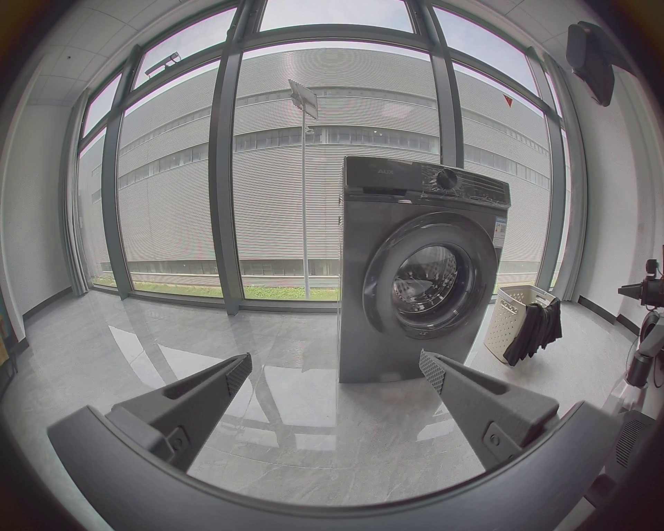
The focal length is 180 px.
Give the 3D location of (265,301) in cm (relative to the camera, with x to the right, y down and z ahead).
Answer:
(-49.3, 27.4, 127.1)

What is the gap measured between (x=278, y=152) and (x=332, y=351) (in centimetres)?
121.3

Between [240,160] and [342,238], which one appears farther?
[240,160]

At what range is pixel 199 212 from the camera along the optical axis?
1.090 m

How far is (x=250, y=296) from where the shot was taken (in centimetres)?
128.9

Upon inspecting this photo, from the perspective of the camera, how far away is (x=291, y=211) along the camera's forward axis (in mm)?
1105

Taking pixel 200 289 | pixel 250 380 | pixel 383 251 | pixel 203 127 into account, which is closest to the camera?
pixel 383 251

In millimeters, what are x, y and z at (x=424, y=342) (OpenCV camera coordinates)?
(348, 287, 592)

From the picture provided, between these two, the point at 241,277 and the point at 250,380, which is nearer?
the point at 250,380

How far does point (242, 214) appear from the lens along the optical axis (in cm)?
111.1

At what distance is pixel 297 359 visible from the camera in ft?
2.667

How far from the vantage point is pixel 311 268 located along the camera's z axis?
1.214 m

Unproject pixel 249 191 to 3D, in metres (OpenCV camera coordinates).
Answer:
(-0.541, -0.487, 1.065)

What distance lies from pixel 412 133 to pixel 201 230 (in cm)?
159.8

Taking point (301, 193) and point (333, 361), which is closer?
point (333, 361)

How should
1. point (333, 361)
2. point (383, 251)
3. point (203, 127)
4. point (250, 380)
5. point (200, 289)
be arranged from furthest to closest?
point (200, 289) > point (203, 127) > point (333, 361) > point (250, 380) > point (383, 251)

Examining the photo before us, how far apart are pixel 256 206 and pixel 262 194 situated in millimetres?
87

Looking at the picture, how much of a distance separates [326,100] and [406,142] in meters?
0.573

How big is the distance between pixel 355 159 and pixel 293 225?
773 millimetres

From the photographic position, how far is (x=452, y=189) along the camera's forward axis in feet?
1.401

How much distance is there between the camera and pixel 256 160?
100.7 centimetres

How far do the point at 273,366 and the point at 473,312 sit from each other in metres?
0.892

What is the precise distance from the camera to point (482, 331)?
0.911 m
